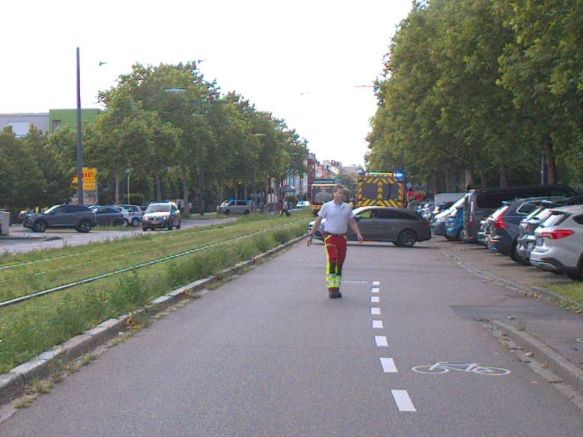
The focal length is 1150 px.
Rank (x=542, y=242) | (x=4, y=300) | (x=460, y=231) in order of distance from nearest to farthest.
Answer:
(x=4, y=300) → (x=542, y=242) → (x=460, y=231)

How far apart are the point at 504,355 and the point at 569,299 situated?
261 inches

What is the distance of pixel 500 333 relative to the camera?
13604 millimetres

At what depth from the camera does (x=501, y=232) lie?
2959 centimetres

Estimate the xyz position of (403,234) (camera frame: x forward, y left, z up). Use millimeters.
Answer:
(43669, -4191, -560)

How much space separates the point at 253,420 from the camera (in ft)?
26.1

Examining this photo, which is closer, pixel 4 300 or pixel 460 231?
pixel 4 300

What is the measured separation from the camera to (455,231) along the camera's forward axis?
155 ft

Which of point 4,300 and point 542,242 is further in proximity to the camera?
point 542,242

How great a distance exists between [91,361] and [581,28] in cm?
1514

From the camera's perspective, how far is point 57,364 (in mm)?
9564

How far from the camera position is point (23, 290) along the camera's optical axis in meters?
19.4

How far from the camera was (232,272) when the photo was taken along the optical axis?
22093 mm

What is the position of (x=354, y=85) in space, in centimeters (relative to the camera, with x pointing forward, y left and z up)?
(7287, -397, 800)

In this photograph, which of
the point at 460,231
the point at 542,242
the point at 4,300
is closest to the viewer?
the point at 4,300

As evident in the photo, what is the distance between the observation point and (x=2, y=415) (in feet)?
26.3

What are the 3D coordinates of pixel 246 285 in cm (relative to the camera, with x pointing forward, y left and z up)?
(2083, 81, -115)

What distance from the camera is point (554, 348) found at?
36.7ft

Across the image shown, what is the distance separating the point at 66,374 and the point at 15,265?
17.8 metres

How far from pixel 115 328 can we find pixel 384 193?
42132mm

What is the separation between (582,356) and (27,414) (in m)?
5.20

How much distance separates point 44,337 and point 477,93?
3360cm
